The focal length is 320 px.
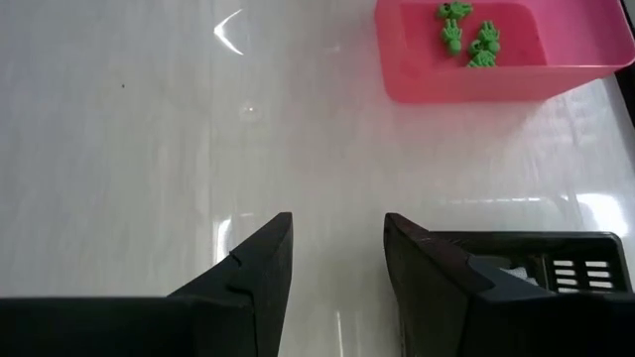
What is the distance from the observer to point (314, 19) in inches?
11.94

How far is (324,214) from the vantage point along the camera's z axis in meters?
0.260

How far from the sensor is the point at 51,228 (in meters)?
0.237

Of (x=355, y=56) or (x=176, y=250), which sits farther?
(x=355, y=56)

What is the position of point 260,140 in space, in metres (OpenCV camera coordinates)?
(-0.046, -0.032, 0.269)

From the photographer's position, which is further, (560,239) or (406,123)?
(406,123)

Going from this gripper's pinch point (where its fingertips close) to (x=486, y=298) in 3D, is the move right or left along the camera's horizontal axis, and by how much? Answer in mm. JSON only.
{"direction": "right", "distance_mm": 20}

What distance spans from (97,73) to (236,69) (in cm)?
11.5

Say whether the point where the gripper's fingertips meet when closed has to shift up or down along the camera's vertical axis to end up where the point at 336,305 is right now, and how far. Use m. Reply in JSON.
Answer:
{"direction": "down", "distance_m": 0.077}

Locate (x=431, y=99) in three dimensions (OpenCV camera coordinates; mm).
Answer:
(100, -69, 280)

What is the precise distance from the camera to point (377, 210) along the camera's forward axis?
0.264m

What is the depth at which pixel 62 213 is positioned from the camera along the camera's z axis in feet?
0.789

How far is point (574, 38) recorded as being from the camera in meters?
0.287

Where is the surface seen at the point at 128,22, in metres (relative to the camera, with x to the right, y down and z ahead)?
(-0.166, -0.139, 0.284)

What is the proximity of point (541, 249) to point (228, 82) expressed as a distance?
28.4cm

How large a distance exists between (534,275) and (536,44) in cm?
22.3

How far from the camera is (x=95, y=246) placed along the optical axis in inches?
9.35

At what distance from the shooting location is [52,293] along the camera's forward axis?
22.7 cm

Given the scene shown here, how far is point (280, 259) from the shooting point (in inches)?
3.20

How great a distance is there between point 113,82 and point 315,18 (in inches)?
7.33

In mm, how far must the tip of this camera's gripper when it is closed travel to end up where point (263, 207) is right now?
156

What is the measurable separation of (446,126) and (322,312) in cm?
19.1

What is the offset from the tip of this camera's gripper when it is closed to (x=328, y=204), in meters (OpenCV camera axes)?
(0.000, 0.002, 0.153)

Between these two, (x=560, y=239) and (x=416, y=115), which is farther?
(x=416, y=115)

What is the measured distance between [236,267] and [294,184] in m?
0.194
